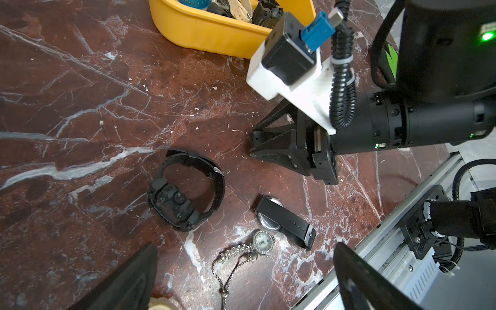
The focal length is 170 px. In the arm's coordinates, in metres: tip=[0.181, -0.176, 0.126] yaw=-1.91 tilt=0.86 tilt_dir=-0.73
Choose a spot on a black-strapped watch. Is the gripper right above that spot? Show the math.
Black-strapped watch: at (174, 208)
Spot straight below the gripper: (204, 232)
Error right in the picture ≈ -0.037 m
Error up in the picture ≈ 0.023 m
Picture right, in the arm's axes = (cos(yaw), sin(yaw)) = (cos(-1.91), sin(-1.91)) = (-0.333, -0.943)
Picture up, in the arm's axes = (-sin(yaw), cos(yaw)) = (0.943, -0.333)
Move = error right × picture right + error up × picture up = -0.037 × (-0.333, -0.943) + 0.023 × (0.943, -0.333) = (0.034, 0.027) m
Target = tip + move = (0.181, -0.176) + (0.034, 0.027) = (0.215, -0.149) m
Distance to move = √(0.034² + 0.027²) = 0.043 m
Lined up (within 0.02 m)? 0.043 ≥ 0.02, so no
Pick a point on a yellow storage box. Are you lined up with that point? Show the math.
Yellow storage box: at (202, 30)
Spot straight below the gripper: (204, 232)
Error right in the picture ≈ -0.028 m
Error up in the picture ≈ 0.217 m
Picture right, in the arm's axes = (cos(yaw), sin(yaw)) = (cos(-1.91), sin(-1.91)) = (-0.333, -0.943)
Picture up, in the arm's axes = (-sin(yaw), cos(yaw)) = (0.943, -0.333)
Move = error right × picture right + error up × picture up = -0.028 × (-0.333, -0.943) + 0.217 × (0.943, -0.333) = (0.214, -0.046) m
Target = tip + move = (0.181, -0.176) + (0.214, -0.046) = (0.395, -0.222) m
Distance to move = √(0.214² + (-0.046)²) = 0.219 m
Lined up (within 0.02 m)? 0.219 ≥ 0.02, so no
